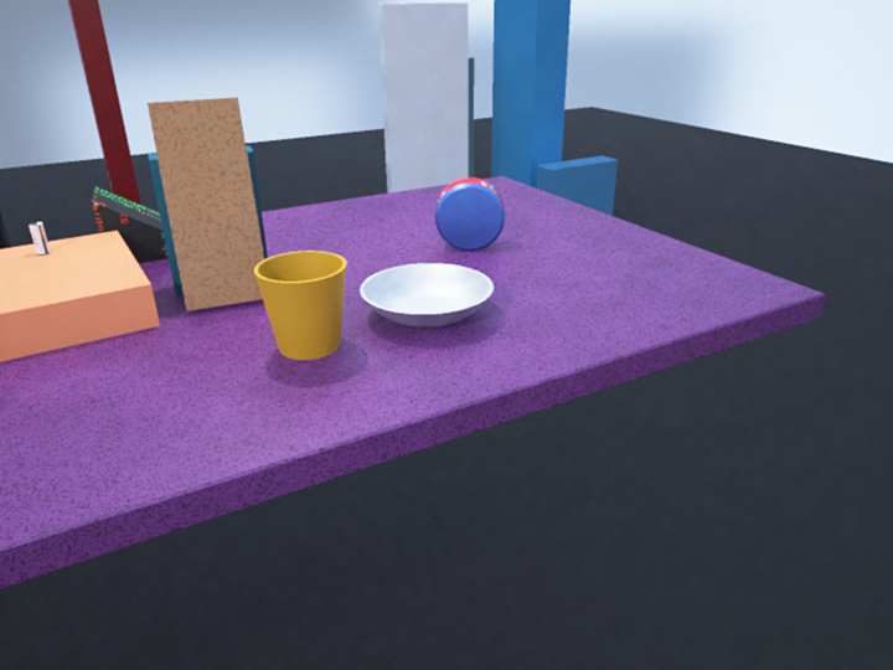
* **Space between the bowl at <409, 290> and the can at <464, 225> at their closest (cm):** 11.9
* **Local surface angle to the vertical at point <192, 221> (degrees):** 15
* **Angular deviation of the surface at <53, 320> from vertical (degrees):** 0
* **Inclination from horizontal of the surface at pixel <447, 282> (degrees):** 44
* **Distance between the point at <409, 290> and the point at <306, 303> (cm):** 16.8
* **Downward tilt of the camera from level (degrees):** 26
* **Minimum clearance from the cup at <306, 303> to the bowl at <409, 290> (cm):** 2.8
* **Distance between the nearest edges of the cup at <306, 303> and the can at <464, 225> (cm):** 23.9
